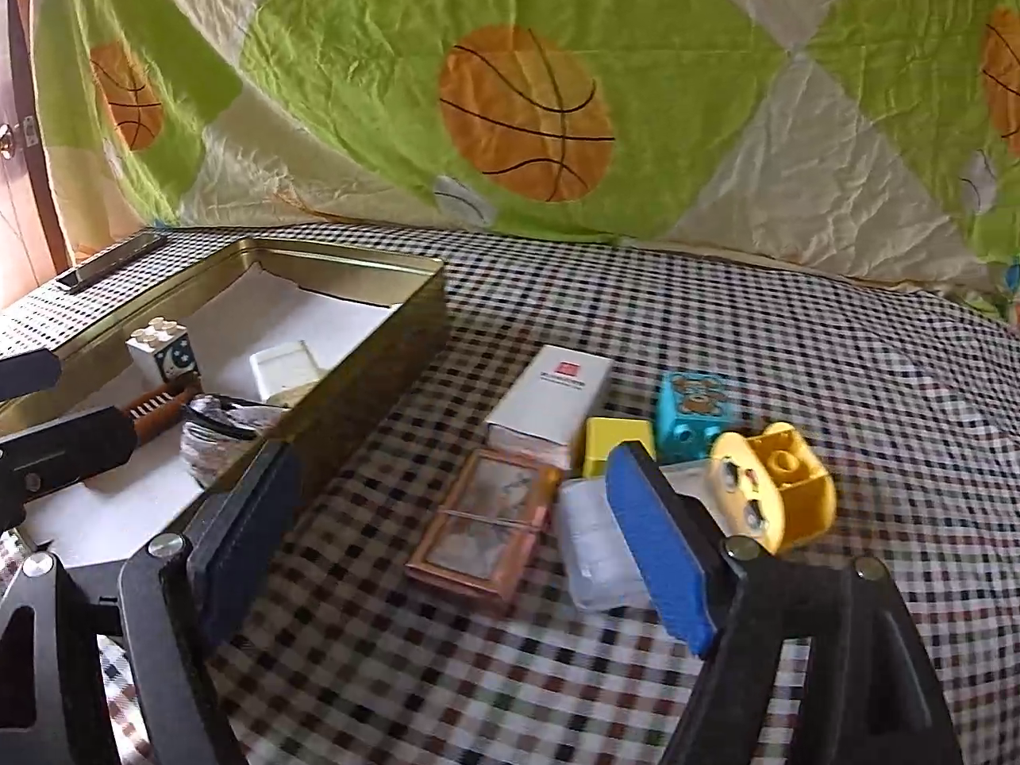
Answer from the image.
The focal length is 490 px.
Input: Which thirds line could the yellow toy block at [774, 491] reach without crossing the centre of the frame: right or left?
Output: right
Input: Should the camera swing left or right to bring the yellow toy block at [774, 491] toward the centre of the view?
Output: right
